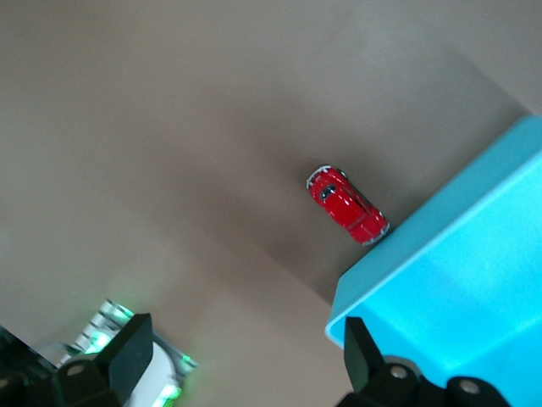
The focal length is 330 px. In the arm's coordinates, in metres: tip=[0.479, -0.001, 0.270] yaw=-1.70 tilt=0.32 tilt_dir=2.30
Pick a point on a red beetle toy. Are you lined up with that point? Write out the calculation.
Red beetle toy: at (351, 209)
Spot straight below the gripper: (308, 177)
Gap right in the picture ≈ 0.054 m
Gap up in the picture ≈ -0.028 m
Picture right, in the arm's axes = (cos(yaw), sin(yaw)) = (cos(-1.70), sin(-1.70)) = (-0.129, -0.992)
Picture up, in the arm's axes = (-sin(yaw), cos(yaw)) = (0.992, -0.129)
Move = gap right × picture right + gap up × picture up = 0.054 × (-0.129, -0.992) + (-0.028) × (0.992, -0.129) = (-0.035, -0.050) m
Goal = tip + move = (0.479, -0.001) + (-0.035, -0.050) = (0.444, -0.051) m
Length of the move = √((-0.035)² + (-0.050)²) = 0.061 m
Lined up (within 0.02 m)? 0.061 ≥ 0.02, so no
